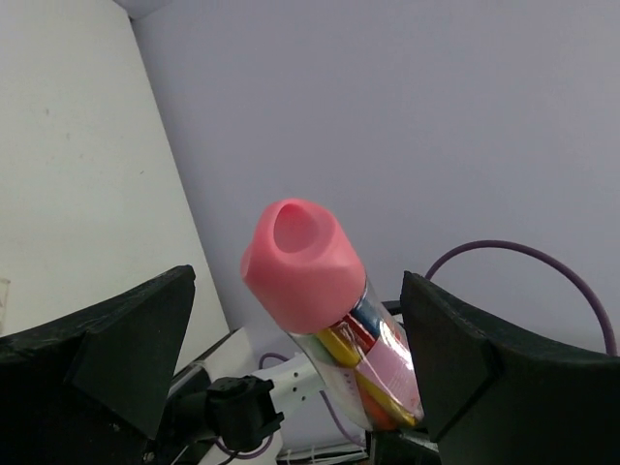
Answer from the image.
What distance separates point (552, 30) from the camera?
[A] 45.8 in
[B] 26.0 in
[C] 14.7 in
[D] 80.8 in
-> [B]
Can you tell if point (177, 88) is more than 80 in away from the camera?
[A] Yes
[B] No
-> [B]
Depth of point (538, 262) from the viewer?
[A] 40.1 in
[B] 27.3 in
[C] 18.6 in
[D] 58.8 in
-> [B]
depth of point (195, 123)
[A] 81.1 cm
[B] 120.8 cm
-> [A]
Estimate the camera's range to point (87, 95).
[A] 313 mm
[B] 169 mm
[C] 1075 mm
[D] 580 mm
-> [D]
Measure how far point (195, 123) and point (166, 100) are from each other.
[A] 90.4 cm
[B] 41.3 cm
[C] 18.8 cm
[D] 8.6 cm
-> [D]
